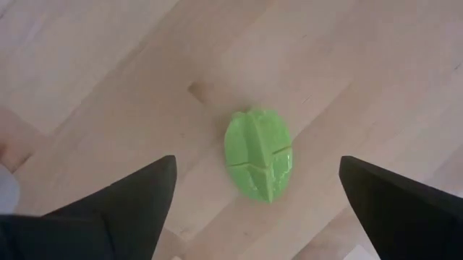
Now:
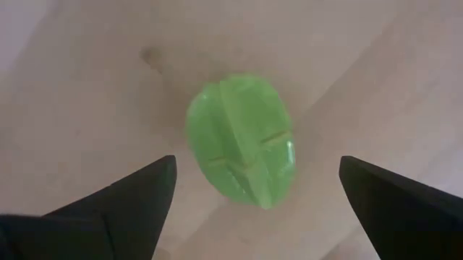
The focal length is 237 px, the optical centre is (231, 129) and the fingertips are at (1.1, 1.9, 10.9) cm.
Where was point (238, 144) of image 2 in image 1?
[262, 151]
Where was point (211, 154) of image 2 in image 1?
[238, 160]
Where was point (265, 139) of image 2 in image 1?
[274, 151]
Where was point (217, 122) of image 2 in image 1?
[246, 136]
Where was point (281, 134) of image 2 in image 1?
[284, 149]
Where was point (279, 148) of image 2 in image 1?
[282, 158]
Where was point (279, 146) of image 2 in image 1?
[282, 157]
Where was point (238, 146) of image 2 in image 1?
[262, 153]
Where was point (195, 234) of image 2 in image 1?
[209, 226]
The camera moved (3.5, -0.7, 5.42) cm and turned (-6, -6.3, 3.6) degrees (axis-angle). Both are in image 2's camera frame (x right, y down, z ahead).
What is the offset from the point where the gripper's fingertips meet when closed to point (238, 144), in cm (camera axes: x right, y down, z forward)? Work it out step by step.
Match in image 1: (262, 151)
Lens distortion: small
Corrected for the turn = (262, 151) rotated by (6, 6.3, -3.6) degrees = (289, 123)
Parallax in x = 289 - 238 = 51 px
Pixels from centre = 289 - 231 = 58 px
Depth = (focal length · move right - pixels from centre · move ahead) / parallax = (237 · 3.5 - 58 · 5.42) / 51 = (829.5 - 314.36) / 51 = 515.14 / 51 = 10.1 cm
Right of the camera = (x - centre x) · depth / focal length = (238 - 231) · 10.1 / 237 = 0.3 cm
Down from the camera = (y - centre y) · depth / focal length = (144 - 129) · 10.1 / 237 = 0.6 cm
Offset = (right, down, depth) - fingertips = (0.3, 0.6, 10.1) - (1.1, 1.9, 10.9) = (-0.8, -1.3, -0.8) cm
Would the fingertips close on that exact spot? maybe
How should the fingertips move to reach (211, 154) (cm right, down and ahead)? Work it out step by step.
Match in image 1: (238, 160)
Lens distortion: small
Corrected for the turn = (238, 160) rotated by (6, 6.3, -3.6) degrees = (265, 134)
Parallax in x = 265 - 211 = 54 px
Pixels from centre = 265 - 231 = 34 px
Depth = (focal length · move right - pixels from centre · move ahead) / parallax = (237 · 3.5 - 34 · 5.42) / 54 = (829.5 - 184.28) / 54 = 645.22 / 54 = 11.9 cm
Right of the camera = (x - centre x) · depth / focal length = (211 - 231) · 11.9 / 237 = -1.0 cm
Down from the camera = (y - centre y) · depth / focal length = (154 - 129) · 11.9 / 237 = 1.3 cm
Offset = (right, down, depth) - fingertips = (-1.0, 1.3, 11.9) - (1.1, 1.9, 10.9) = (-2.1, -0.6, 1.0) cm
Would the fingertips close on that exact spot? maybe
